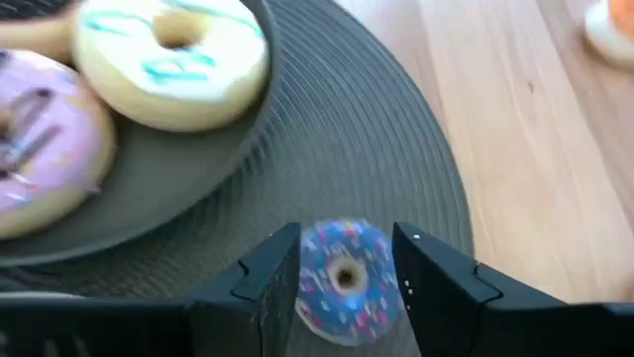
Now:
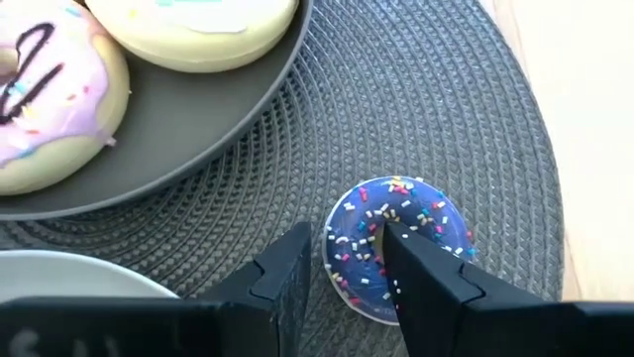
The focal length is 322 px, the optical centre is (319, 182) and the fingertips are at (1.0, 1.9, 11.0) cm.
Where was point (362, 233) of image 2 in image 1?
[323, 268]
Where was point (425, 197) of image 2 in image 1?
[372, 239]
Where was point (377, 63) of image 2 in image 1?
[331, 125]
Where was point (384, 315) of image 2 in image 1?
[343, 337]
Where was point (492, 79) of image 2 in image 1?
[421, 138]
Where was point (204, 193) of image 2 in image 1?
[182, 236]
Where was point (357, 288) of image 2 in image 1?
[318, 314]
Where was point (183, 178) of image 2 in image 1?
[165, 224]
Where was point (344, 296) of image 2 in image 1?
[307, 321]
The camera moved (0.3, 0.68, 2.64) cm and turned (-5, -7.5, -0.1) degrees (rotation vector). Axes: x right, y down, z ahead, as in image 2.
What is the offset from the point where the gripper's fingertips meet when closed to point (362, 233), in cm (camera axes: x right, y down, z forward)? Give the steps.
Match in image 1: (323, 268)
Lens distortion: small
Corrected for the turn = (323, 268) rotated by (5, 7.5, 0.1) degrees = (365, 239)
Disparity in y = 239 − 233 = 6 px, too small to triangulate
Estimated depth ≈ 10.6 cm
Right of the camera = (x − centre x) × depth / focal length = (362 − 319) × 10.6 / 322 = 1.4 cm
Down from the camera = (y − centre y) × depth / focal length = (233 − 182) × 10.6 / 322 = 1.7 cm
From the fingertips = (right, down, depth) − fingertips = (1.4, 1.7, 10.6) − (1.0, 1.9, 11.0) = (0.4, -0.2, -0.4) cm
Between the fingers? yes
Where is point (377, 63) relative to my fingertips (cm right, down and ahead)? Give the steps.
Match in image 1: (331, 125)
Lens distortion: small
Corrected for the turn = (331, 125) rotated by (5, 7.5, 0.1) degrees = (374, 95)
Disparity in y = 95 − 63 = 32 px
Pixels from centre = 95 − 182 = -87 px
Depth = (focal length × move down − pixels from centre × move ahead) / disparity = (322 × 0.68 − (-87) × 2.64) / 32 = (218.96 − (-229.68)) / 32 = 448.64 / 32 = 14.0 cm
Right of the camera = (x − centre x) × depth / focal length = (377 − 319) × 14.0 / 322 = 2.5 cm
Down from the camera = (y − centre y) × depth / focal length = (63 − 182) × 14.0 / 322 = -5.2 cm
From the fingertips = (right, down, depth) − fingertips = (2.5, -5.2, 14.0) − (1.0, 1.9, 11.0) = (1.5, -7.1, 3.0) cm
Between the fingers? no
